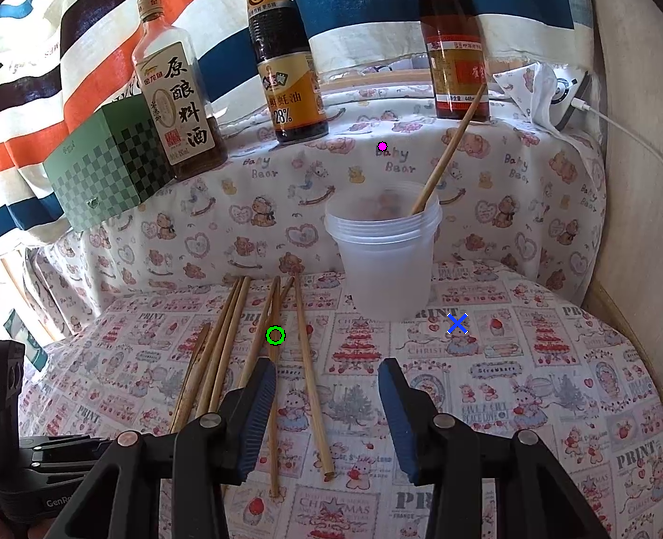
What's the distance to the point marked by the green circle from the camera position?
Estimated at 26.4 centimetres.

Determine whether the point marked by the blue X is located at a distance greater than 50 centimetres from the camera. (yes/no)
no

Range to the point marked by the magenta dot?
It's 25.0 centimetres away.

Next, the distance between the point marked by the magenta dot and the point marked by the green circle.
They're about 20.4 centimetres apart.

